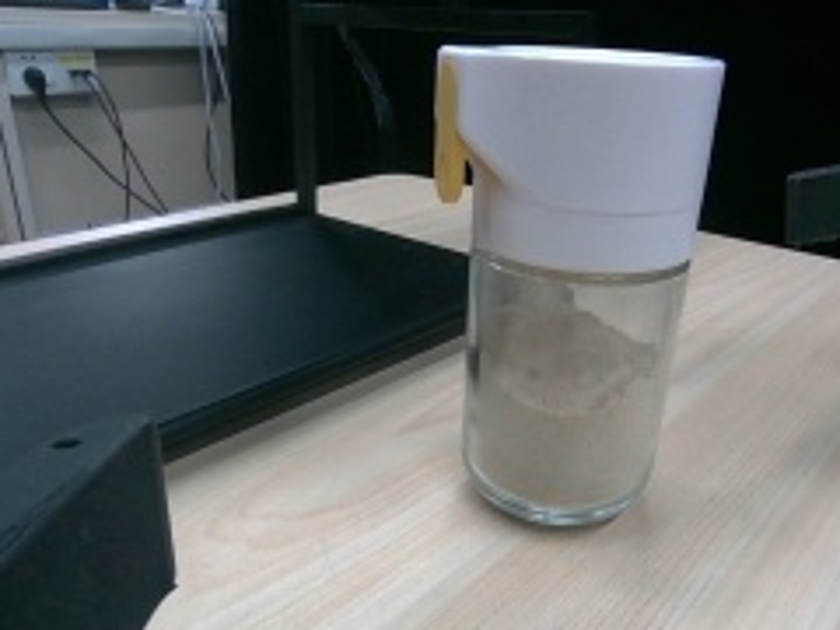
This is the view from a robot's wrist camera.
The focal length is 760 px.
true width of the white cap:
7.3 centimetres.
